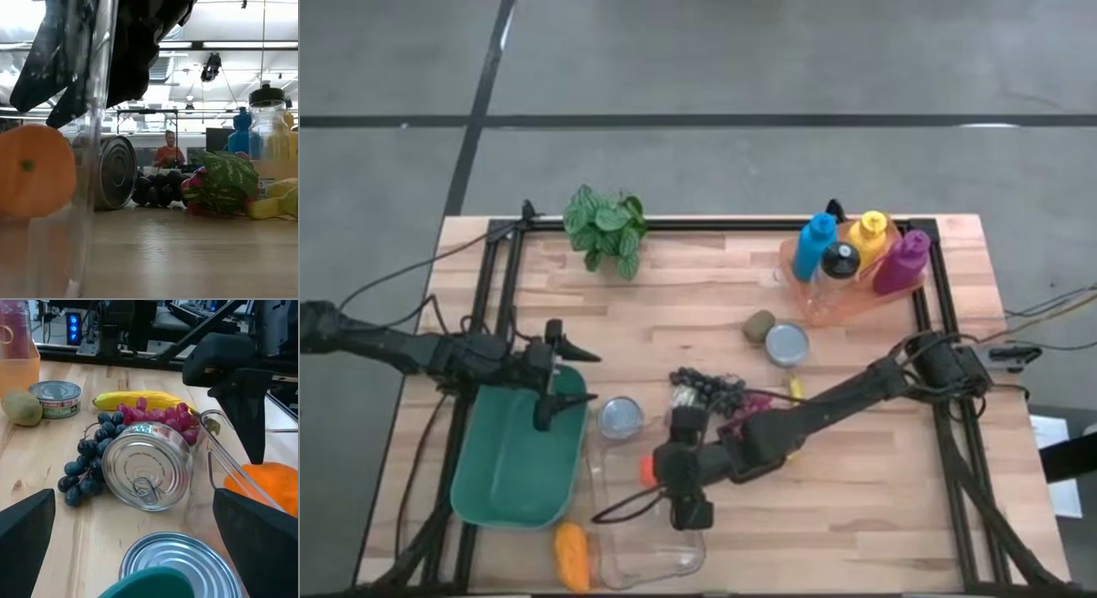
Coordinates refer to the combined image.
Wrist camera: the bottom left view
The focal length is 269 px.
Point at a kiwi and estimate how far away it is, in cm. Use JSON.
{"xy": [21, 408], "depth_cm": 38.0}
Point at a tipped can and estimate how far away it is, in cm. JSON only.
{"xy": [146, 466], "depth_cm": 24.9}
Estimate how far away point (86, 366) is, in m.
0.668
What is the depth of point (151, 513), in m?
0.276
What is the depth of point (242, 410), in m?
0.228
